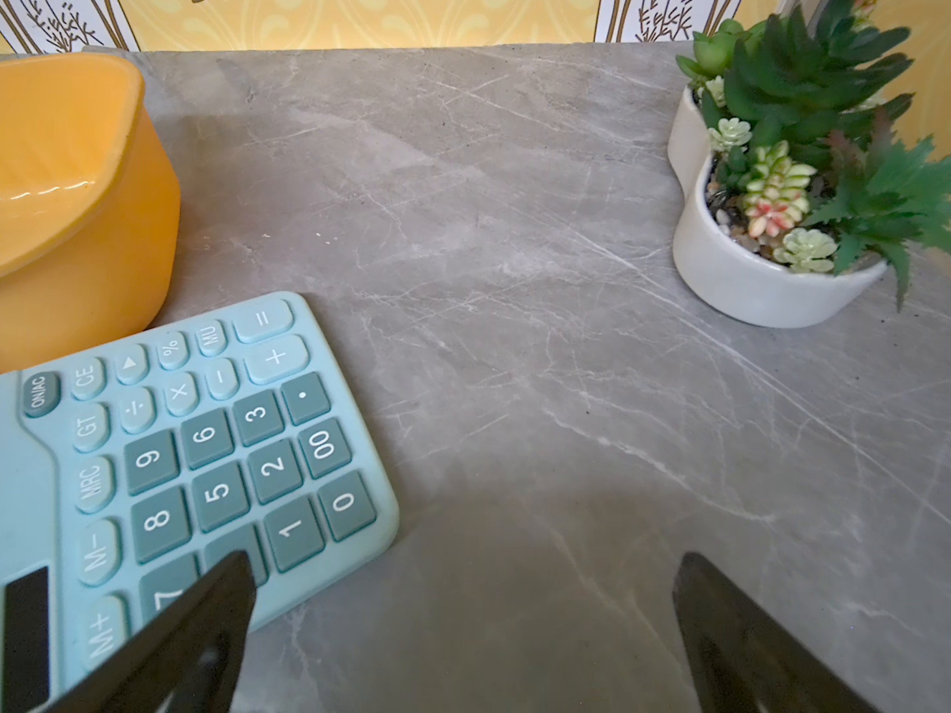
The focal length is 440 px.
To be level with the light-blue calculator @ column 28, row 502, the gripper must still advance 38 millimeters.
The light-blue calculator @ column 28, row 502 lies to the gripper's left.
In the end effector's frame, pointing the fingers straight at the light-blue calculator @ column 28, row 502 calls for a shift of 136 millimeters left and 23 millimeters down.
